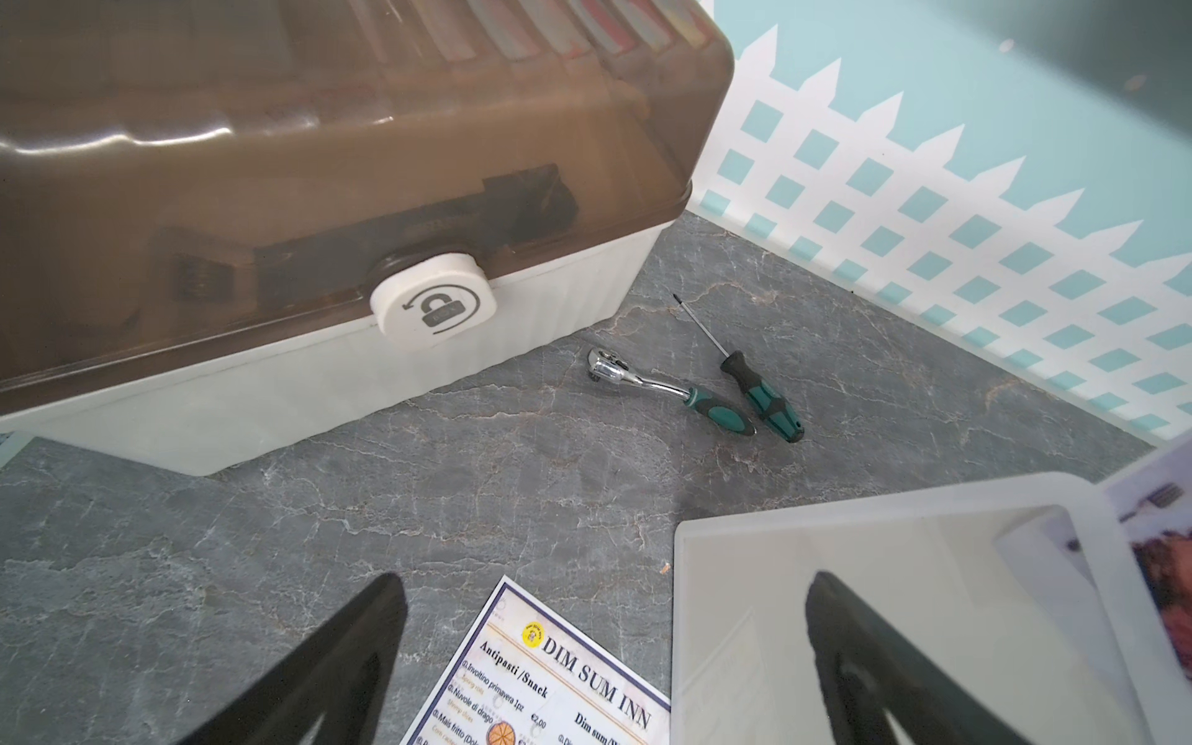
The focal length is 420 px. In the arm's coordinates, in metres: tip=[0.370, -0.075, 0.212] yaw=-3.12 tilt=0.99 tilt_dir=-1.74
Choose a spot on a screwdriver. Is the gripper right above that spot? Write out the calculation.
Screwdriver: at (772, 407)
Spot straight below the gripper: (516, 600)
Gap right in the picture ≈ 0.198 m
Gap up in the picture ≈ 0.134 m
Picture right, in the arm's axes = (cos(yaw), sin(yaw)) = (cos(-3.12), sin(-3.12)) = (-1.000, -0.022)
Picture up, in the arm's axes = (-sin(yaw), cos(yaw)) = (0.022, -1.000)
Move = gap right × picture right + gap up × picture up = 0.198 × (-1.000, -0.022) + 0.134 × (0.022, -1.000) = (-0.195, -0.138) m
Target = tip + move = (0.370, -0.075) + (-0.195, -0.138) = (0.175, -0.213) m
Distance to move = √((-0.195)² + (-0.138)²) = 0.239 m
Lined up (within 0.02 m)? 0.239 ≥ 0.02, so no
